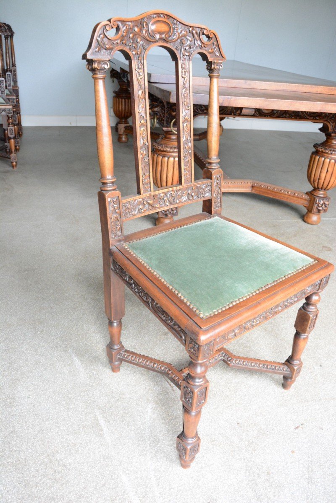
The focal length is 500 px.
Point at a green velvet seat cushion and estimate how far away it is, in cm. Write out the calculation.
Pixel: (216, 262)
Opposite edges: (124, 245), (310, 263)
Size in the image = √((310 - 124)² + (263 - 245)²) = 187 px
Actual size ≈ 46.7 cm
Distance = focal length · actual size / size in the image = 500 · 46.7 / 187 = 124.9 cm
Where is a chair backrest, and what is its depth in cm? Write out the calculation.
Pixel: (137, 55)
Opposite edges: (151, 12), (159, 209)
Size in the image = √((159 - 151)² + (209 - 12)²) = 197 px
Actual size ≈ 51.3 cm
Distance = focal length · actual size / size in the image = 500 · 51.3 / 197 = 130.2 cm
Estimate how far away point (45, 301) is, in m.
1.771
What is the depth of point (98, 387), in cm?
143.4
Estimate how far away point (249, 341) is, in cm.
165.4
